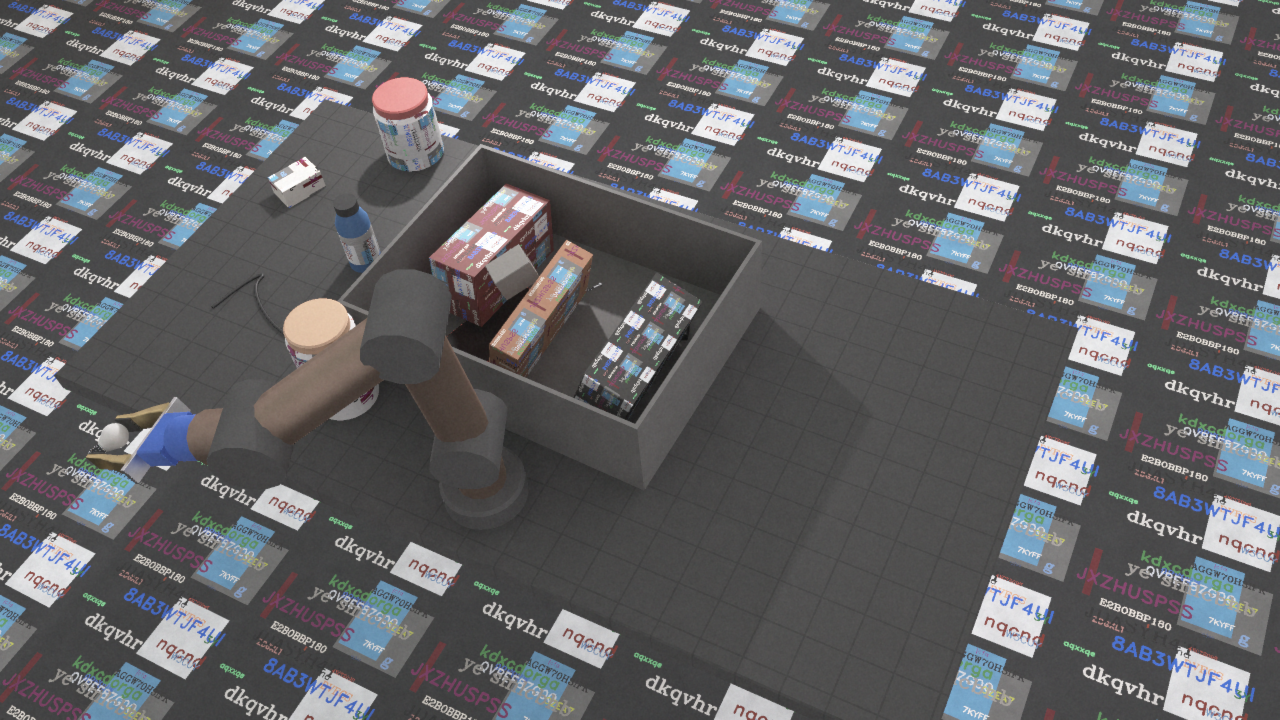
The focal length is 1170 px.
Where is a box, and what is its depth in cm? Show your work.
Location: (638, 348)
Edge pixels: (613, 333), (663, 366)
Apparent span = sqrt((663 - 613)**2 + (366 - 333)**2) = 60 px
True span ~ 6.7 cm
Distance = focal length * true span / apparent span = 1170 * 6.7 / 60 = 130.7 cm
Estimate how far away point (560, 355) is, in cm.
143.4
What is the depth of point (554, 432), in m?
1.32
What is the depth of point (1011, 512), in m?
1.26
